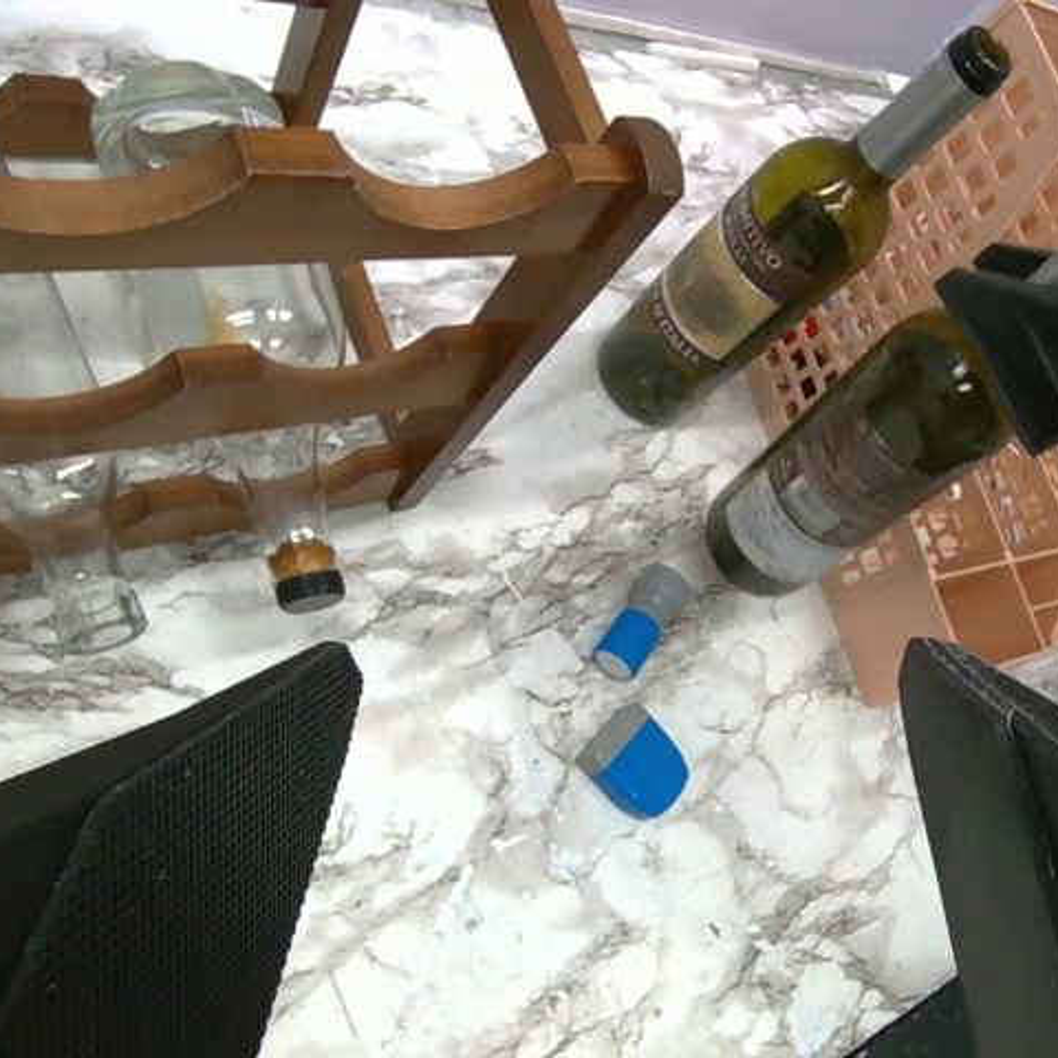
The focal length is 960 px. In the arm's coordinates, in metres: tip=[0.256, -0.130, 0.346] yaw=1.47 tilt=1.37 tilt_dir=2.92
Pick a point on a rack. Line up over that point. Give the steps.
Rack: pixel (263, 203)
Going straight down, the gripper lands at: (238, 887)
Offset right in the picture ≈ -0.064 m (as if seen from straight overhead; perspective puts the point's pixel right of the landing spot)
Offset up in the picture ≈ 0.131 m
Picture right, in the arm's axes = (cos(yaw), sin(yaw)) = (cos(1.47), sin(1.47)) = (0.101, 0.995)
Picture up, in the arm's axes = (-sin(yaw), cos(yaw)) = (-0.995, 0.101)
Move = offset right * picture right + offset up * picture up = -0.064 * (0.101, 0.995) + 0.131 * (-0.995, 0.101) = (-0.137, -0.050) m
New position = tip + move = (0.256, -0.130) + (-0.137, -0.050) = (0.119, -0.180) m
Distance to move = sqrt((-0.137)^2 + (-0.050)^2) = 0.146 m
Already lined up (within 0.02 m)? 0.146 >= 0.02, so no
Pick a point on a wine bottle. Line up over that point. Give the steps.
Wine bottle: pixel (790, 236)
Going straight down, the gripper lands at: (238, 887)
Offset right in the picture ≈ 0.167 m
Offset up in the picture ≈ 0.293 m
Picture right, in the arm's axes = (cos(yaw), sin(yaw)) = (cos(1.47), sin(1.47)) = (0.101, 0.995)
Picture up, in the arm's axes = (-sin(yaw), cos(yaw)) = (-0.995, 0.101)
Move = offset right * picture right + offset up * picture up = 0.167 * (0.101, 0.995) + 0.293 * (-0.995, 0.101) = (-0.275, 0.196) m
New position = tip + move = (0.256, -0.130) + (-0.275, 0.196) = (-0.019, 0.066) m
Distance to move = sqrt((-0.275)^2 + 0.196^2) = 0.338 m
Already lined up (within 0.02 m)? 0.338 >= 0.02, so no
